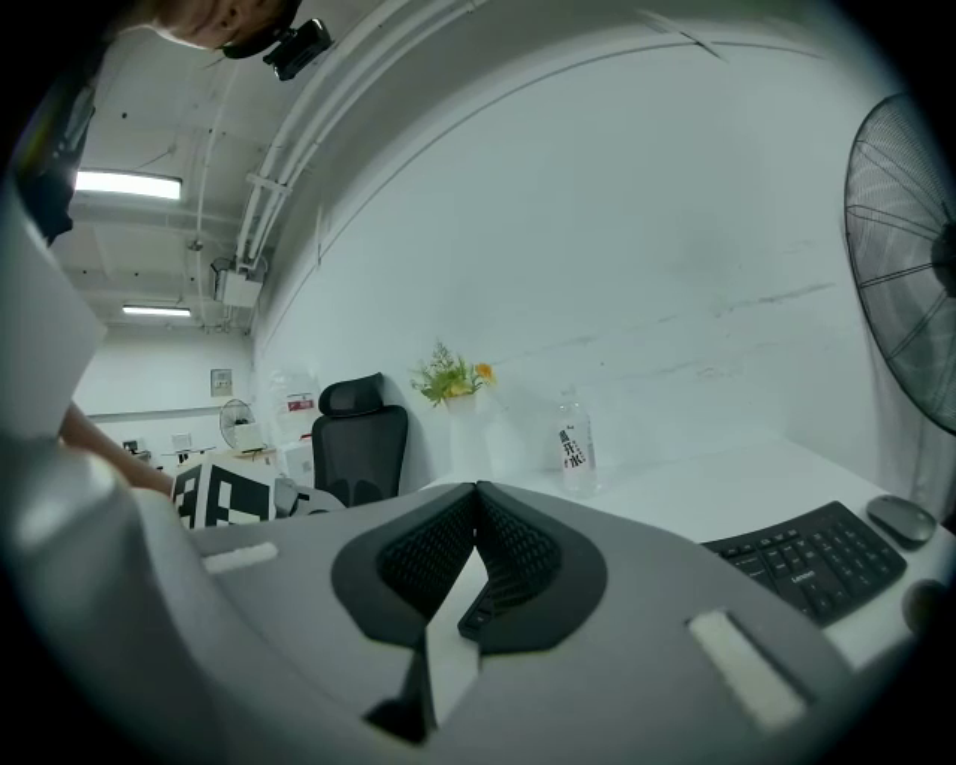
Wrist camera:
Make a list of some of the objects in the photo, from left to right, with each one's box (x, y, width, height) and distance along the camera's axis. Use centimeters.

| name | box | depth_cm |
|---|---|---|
| black office chair | [312, 374, 96, 134] | 81.4 |
| yellow flower bouquet | [411, 341, 85, 65] | 49.9 |
| white flower vase | [445, 394, 48, 87] | 49.8 |
| clear plastic bottle | [557, 387, 42, 109] | 38.4 |

